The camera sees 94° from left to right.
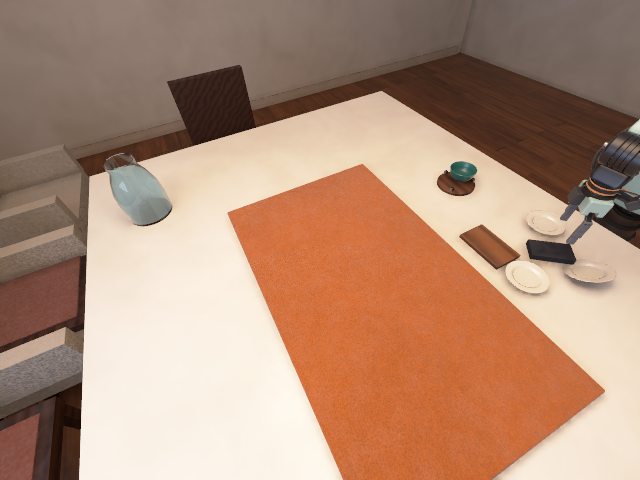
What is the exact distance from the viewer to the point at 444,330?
0.805 m

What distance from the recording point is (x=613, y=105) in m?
2.965

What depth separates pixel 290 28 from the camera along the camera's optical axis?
3.069 metres

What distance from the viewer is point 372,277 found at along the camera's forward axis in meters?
0.930

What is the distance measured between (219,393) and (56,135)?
327.9cm

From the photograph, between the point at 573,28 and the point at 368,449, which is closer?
the point at 368,449

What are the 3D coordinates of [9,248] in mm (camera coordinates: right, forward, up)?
(-1401, 1352, -38)

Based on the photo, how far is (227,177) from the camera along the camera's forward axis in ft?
4.394

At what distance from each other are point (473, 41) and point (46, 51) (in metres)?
4.674

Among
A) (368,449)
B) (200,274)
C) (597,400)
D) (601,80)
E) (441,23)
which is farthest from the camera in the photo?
(441,23)

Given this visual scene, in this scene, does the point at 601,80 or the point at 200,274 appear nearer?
the point at 200,274

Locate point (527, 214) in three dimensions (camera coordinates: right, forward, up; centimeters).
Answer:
(73.8, 106.6, 9.1)

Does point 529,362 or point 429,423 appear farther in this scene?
point 529,362

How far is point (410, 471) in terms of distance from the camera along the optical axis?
0.615 meters

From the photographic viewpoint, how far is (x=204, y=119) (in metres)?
2.011

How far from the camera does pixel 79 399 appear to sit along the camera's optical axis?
1.479 m

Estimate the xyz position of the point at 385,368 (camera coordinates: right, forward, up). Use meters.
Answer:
(0.164, 0.750, -0.322)

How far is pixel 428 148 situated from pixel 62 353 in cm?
167.4

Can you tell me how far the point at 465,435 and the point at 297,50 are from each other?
362.4cm

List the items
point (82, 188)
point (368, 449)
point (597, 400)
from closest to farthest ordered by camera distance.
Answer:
point (368, 449) < point (597, 400) < point (82, 188)

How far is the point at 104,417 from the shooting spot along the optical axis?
72.7cm

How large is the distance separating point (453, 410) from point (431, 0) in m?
4.431

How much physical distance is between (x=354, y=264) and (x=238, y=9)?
2983 mm
